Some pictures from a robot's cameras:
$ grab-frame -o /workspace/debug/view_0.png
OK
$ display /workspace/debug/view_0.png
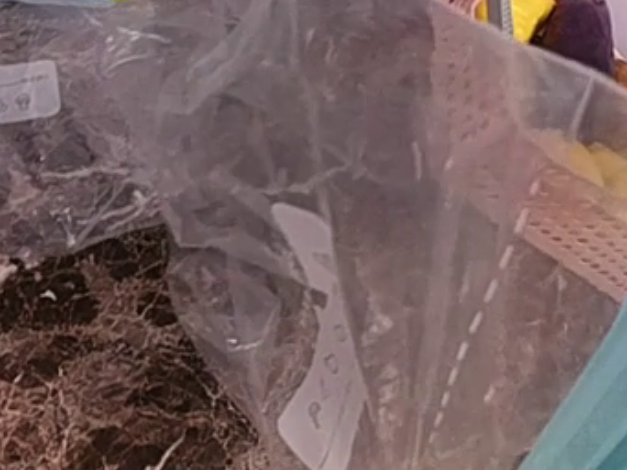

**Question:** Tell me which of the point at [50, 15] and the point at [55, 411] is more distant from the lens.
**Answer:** point at [50, 15]

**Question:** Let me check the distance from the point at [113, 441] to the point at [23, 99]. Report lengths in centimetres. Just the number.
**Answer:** 14.5

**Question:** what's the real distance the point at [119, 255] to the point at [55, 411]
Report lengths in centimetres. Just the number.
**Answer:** 7.1

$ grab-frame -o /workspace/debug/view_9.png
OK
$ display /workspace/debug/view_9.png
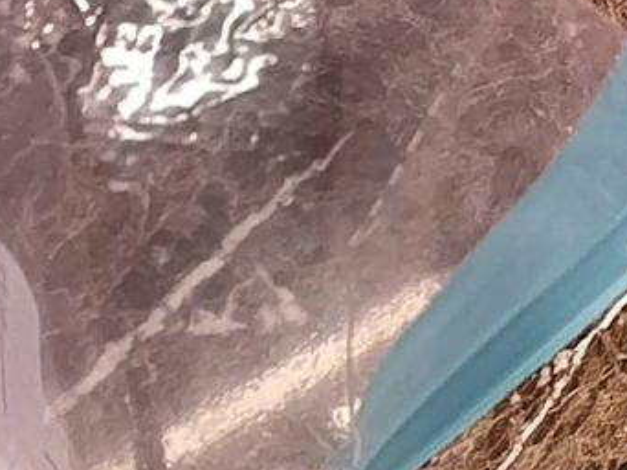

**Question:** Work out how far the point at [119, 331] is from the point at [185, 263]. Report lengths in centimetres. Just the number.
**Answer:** 3.2

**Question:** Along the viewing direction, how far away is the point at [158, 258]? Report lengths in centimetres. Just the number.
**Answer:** 20.4

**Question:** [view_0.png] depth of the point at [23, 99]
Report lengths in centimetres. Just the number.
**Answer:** 24.7

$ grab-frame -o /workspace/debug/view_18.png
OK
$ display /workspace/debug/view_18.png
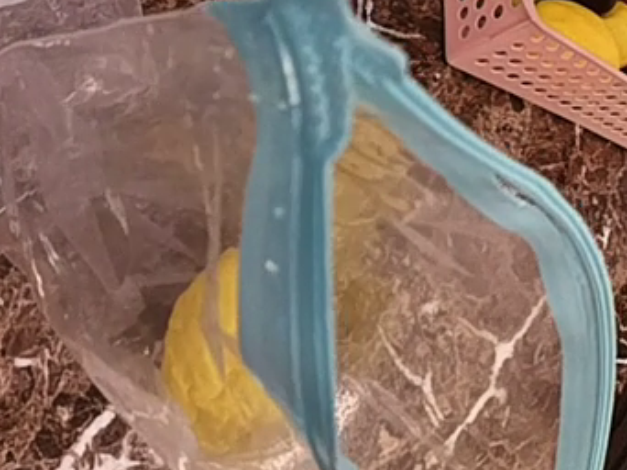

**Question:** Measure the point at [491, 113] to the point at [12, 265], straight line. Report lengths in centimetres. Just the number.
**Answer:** 31.6

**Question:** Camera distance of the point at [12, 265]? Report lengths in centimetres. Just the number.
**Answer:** 23.6

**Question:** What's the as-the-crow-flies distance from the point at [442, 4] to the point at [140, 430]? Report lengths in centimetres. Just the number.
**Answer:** 32.8

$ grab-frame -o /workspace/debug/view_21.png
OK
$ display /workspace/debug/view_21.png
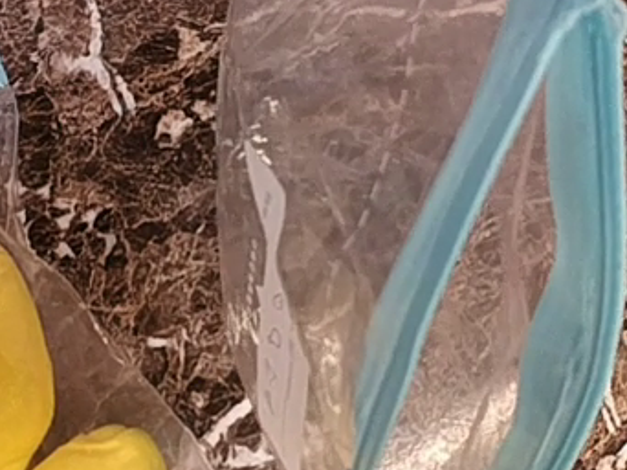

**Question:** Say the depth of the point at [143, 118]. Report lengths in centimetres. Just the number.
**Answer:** 23.6

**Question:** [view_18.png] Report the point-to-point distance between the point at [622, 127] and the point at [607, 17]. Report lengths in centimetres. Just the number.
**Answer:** 9.0

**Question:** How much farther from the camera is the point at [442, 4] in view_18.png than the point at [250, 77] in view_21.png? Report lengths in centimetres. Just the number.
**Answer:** 15.5

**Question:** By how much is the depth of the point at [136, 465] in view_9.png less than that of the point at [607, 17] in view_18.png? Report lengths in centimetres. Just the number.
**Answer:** 24.0

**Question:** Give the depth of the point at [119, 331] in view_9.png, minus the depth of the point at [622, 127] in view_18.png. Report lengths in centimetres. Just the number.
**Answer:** -25.7

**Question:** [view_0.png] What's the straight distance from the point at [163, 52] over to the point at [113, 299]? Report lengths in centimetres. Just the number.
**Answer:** 12.5

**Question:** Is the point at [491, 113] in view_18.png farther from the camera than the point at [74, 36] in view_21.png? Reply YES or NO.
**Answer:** YES

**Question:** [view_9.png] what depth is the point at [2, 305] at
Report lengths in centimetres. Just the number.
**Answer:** 18.2

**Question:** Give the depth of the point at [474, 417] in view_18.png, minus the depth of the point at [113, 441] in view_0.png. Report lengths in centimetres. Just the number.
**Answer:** 13.4

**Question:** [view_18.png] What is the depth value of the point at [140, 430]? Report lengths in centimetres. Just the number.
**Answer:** 24.7

